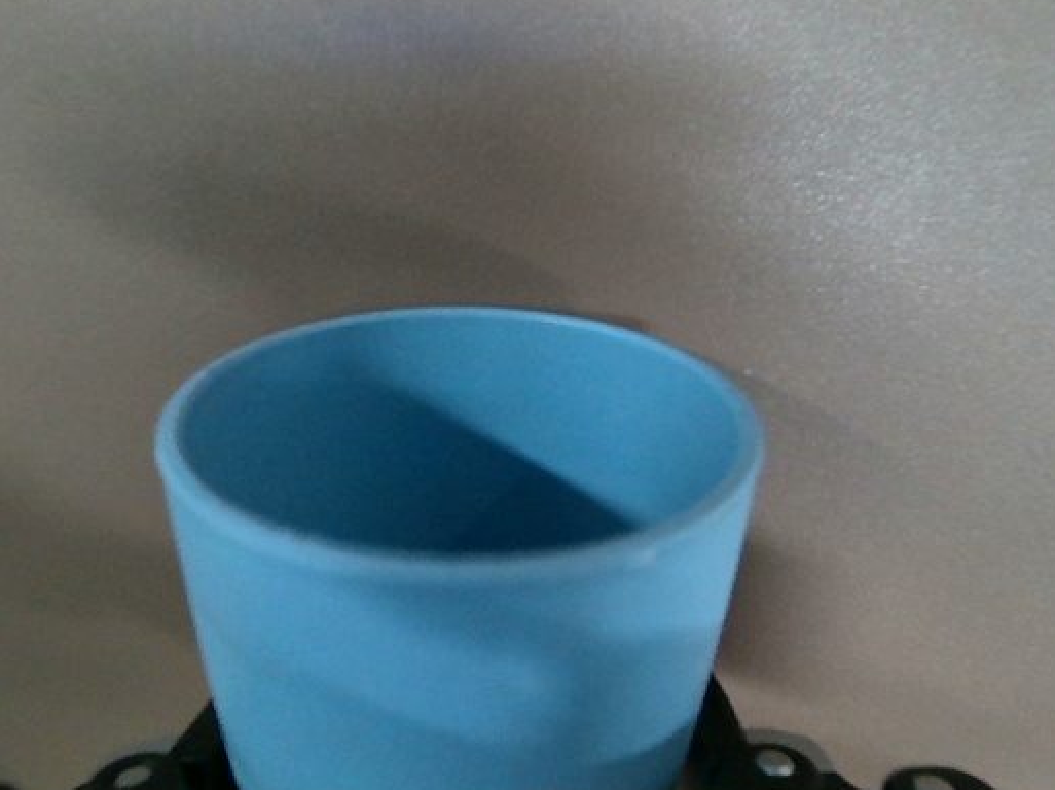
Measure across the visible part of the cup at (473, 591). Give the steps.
Physical span ≈ 6.5 cm
Opposite edges: (188, 591), (731, 591)
Span in the image = 731 - 188 = 543 px
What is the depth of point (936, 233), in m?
0.12
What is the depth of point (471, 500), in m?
0.14
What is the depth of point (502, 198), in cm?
12.6
